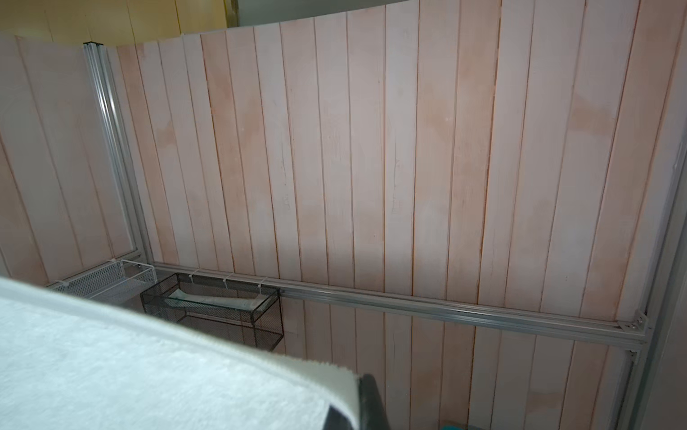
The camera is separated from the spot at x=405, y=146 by 61.3cm.
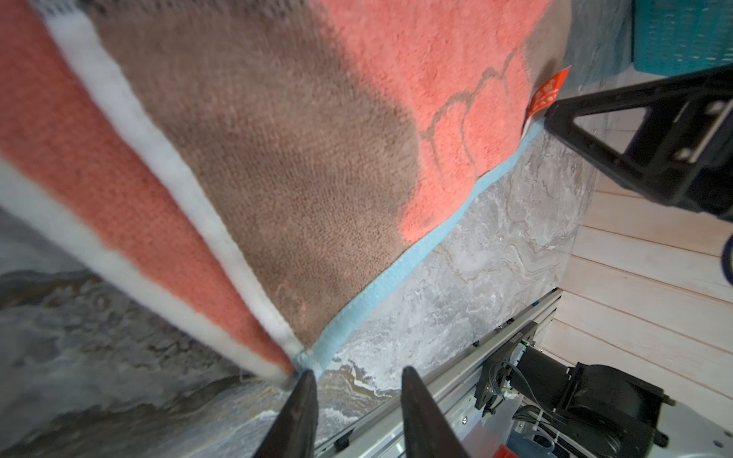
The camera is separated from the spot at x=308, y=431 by 7.8cm.
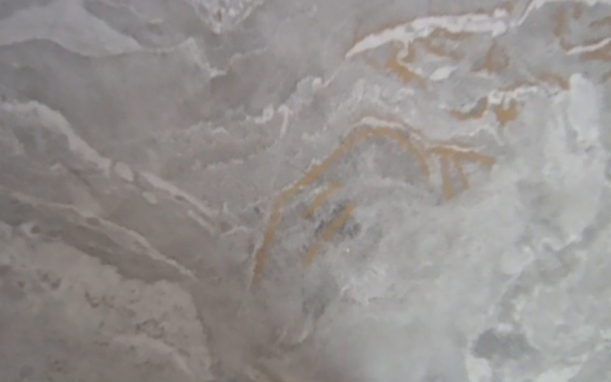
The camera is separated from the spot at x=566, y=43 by 11.6cm.
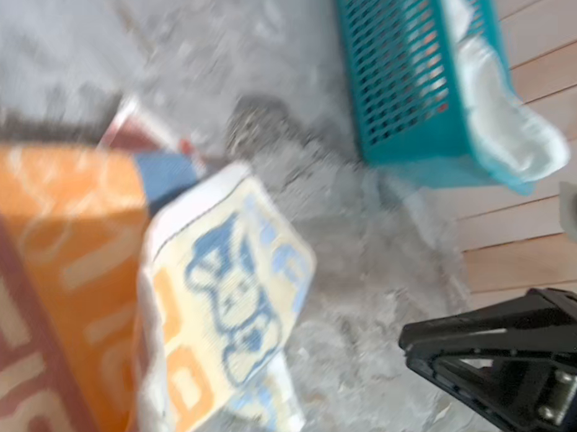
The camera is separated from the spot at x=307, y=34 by 45.5cm.
